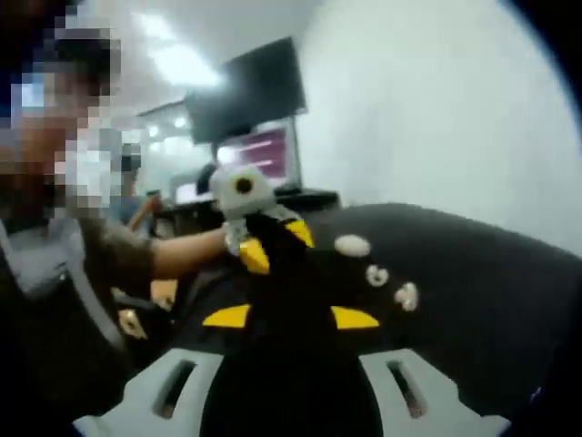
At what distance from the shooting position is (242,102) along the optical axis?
26.93 inches

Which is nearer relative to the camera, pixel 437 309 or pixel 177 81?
pixel 437 309

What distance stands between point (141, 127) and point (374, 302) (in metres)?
3.475

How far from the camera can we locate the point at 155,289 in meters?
1.554

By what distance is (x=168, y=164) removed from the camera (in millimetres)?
2313

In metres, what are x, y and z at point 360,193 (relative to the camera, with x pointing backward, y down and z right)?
(-1.105, -0.159, 0.415)

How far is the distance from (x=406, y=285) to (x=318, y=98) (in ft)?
5.316

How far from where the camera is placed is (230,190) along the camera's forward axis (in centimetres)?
24.7

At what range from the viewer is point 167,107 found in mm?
2098

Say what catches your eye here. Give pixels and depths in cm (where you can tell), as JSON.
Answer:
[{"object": "dark monitor", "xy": [245, 91], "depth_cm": 65.9}, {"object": "black table", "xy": [472, 273]}]

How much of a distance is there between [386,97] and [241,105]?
0.636m

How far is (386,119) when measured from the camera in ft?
2.325

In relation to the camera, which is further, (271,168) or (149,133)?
(149,133)

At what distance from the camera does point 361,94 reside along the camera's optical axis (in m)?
0.826

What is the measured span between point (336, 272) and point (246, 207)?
0.152 m

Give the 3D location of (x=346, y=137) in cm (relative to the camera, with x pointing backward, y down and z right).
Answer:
(-112.8, -53.2, 35.0)

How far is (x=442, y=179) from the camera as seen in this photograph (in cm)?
49.9

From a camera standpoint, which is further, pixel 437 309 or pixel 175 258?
pixel 175 258
